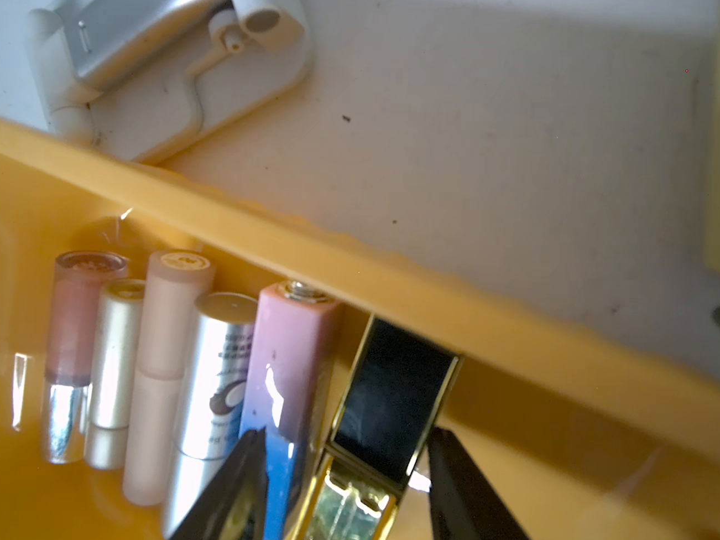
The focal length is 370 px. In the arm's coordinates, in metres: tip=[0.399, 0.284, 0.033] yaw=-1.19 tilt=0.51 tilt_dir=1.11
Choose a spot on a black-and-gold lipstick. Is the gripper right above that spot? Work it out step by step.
Black-and-gold lipstick: at (385, 413)
Spot straight below the gripper: (346, 444)
Error right in the image ≈ 0.010 m
Error up in the image ≈ 0.010 m
Image right, in the arm's axes = (cos(yaw), sin(yaw)) = (cos(-1.19), sin(-1.19)) = (0.372, -0.928)
Image up, in the arm's axes = (-sin(yaw), cos(yaw)) = (0.928, 0.372)
Move = error right × image right + error up × image up = 0.010 × (0.372, -0.928) + 0.010 × (0.928, 0.372) = (0.013, -0.006) m
Goal = tip + move = (0.399, 0.284) + (0.013, -0.006) = (0.412, 0.278) m
Distance to move = √(0.013² + (-0.006)²) = 0.014 m
Lined up (within 0.02 m)? 0.014 < 0.02, so yes
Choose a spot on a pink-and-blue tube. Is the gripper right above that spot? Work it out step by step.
Pink-and-blue tube: at (294, 363)
Spot straight below the gripper: (346, 444)
Error right in the image ≈ -0.015 m
Error up in the image ≈ 0.018 m
Image right, in the arm's axes = (cos(yaw), sin(yaw)) = (cos(-1.19), sin(-1.19)) = (0.372, -0.928)
Image up, in the arm's axes = (-sin(yaw), cos(yaw)) = (0.928, 0.372)
Move = error right × image right + error up × image up = -0.015 × (0.372, -0.928) + 0.018 × (0.928, 0.372) = (0.011, 0.021) m
Goal = tip + move = (0.399, 0.284) + (0.011, 0.021) = (0.410, 0.305) m
Distance to move = √(0.011² + 0.021²) = 0.024 m
Lined up (within 0.02 m)? 0.024 ≥ 0.02, so no
